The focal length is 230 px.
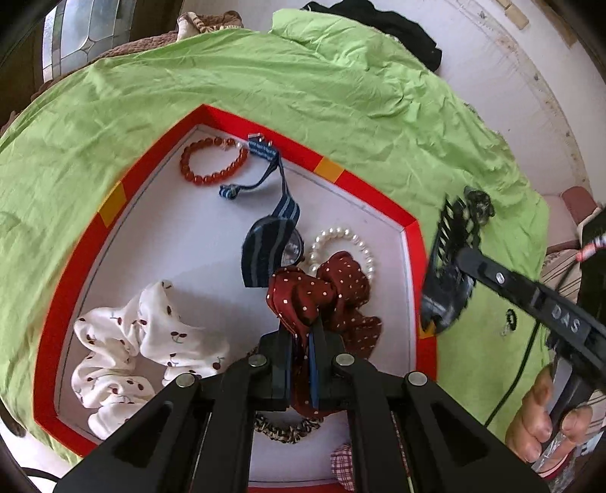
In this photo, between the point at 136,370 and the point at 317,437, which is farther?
the point at 317,437

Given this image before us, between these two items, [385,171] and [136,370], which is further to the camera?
[385,171]

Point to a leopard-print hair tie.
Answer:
(287, 432)

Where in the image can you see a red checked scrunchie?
(342, 466)

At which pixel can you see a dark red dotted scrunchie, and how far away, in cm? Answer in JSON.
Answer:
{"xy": [325, 296], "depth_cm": 11.1}

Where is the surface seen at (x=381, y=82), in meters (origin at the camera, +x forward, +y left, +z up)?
(0.383, -0.174, 0.371)

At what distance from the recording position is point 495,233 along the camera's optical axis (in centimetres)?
48.0

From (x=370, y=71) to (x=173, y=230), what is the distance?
1.769 ft

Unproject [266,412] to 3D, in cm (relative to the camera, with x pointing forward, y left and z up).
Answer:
(11.0, 2.0, -9.1)

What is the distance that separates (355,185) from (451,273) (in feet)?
0.42

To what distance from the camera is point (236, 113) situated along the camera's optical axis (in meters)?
0.21

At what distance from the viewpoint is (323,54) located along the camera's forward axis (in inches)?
15.31

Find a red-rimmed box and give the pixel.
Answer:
(76, 265)

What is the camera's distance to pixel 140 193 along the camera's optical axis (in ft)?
0.43

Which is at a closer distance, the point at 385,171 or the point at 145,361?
the point at 145,361

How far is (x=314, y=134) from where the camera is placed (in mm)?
269

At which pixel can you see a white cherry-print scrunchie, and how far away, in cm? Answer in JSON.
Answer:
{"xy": [132, 348], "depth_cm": 8.0}

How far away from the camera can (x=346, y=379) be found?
7.2 centimetres

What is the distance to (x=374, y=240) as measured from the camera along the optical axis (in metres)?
0.23

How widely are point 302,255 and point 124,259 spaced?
0.390ft

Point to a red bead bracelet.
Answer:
(212, 161)

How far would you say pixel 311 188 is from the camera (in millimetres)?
216

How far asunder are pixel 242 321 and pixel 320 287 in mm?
55
